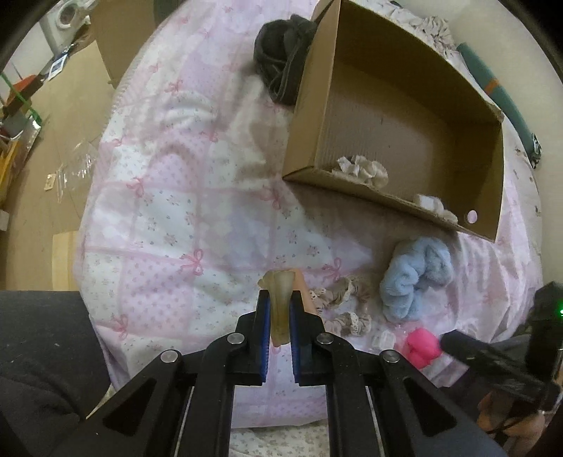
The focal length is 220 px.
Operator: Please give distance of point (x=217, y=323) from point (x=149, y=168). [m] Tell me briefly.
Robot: 0.152 metres or so.
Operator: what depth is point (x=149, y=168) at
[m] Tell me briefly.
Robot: Depth: 0.169 metres.
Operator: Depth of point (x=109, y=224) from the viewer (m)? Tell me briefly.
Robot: 0.151 metres from the camera.
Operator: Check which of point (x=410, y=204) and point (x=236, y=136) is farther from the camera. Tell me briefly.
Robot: Looks like point (x=236, y=136).
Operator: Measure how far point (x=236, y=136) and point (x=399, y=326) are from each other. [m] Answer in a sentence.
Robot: My estimate is 0.268 metres.
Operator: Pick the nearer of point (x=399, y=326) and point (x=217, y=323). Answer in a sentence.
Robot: Point (x=217, y=323) is in front.
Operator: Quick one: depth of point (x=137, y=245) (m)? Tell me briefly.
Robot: 0.156 metres or so.
